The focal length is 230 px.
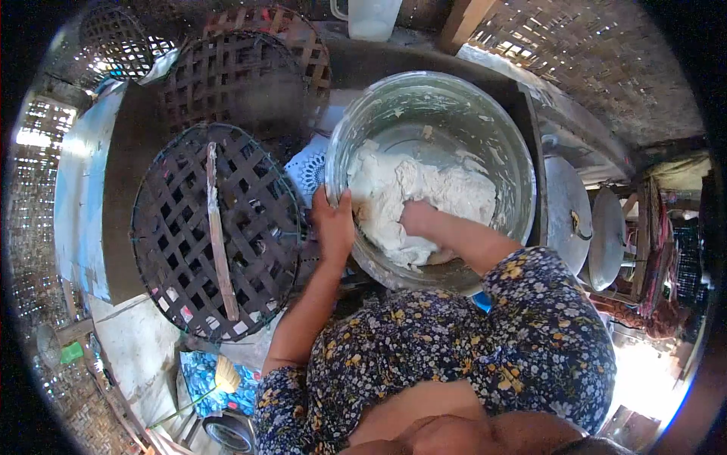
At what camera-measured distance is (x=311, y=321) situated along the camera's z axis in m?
0.310

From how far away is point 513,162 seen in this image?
1.345ft

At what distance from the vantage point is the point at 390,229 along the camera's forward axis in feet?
1.443

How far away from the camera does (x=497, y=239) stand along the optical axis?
1.103 ft

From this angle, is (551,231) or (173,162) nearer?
(173,162)

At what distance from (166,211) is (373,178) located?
39.1cm

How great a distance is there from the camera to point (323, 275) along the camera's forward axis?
1.056 feet

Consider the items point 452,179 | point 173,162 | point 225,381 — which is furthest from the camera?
point 225,381

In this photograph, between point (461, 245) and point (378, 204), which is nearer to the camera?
point (461, 245)

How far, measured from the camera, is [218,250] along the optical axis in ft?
0.959

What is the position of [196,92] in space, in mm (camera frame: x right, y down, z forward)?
(-341, -278, 321)

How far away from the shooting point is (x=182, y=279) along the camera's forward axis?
296mm

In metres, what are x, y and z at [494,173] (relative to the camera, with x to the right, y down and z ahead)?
(0.312, -0.131, 0.481)

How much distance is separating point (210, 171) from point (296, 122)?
0.203 metres

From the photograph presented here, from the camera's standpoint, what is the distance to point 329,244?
0.325m

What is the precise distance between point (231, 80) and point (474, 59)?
1.894 feet

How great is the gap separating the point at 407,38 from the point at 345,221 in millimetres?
467

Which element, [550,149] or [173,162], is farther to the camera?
[550,149]

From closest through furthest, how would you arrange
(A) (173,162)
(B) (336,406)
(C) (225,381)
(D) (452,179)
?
(B) (336,406) → (A) (173,162) → (D) (452,179) → (C) (225,381)

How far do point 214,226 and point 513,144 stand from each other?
1.872 feet

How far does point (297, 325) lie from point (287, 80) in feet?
1.420

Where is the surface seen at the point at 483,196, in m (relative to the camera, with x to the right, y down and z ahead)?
(0.260, -0.070, 0.454)

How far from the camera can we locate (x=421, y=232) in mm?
434
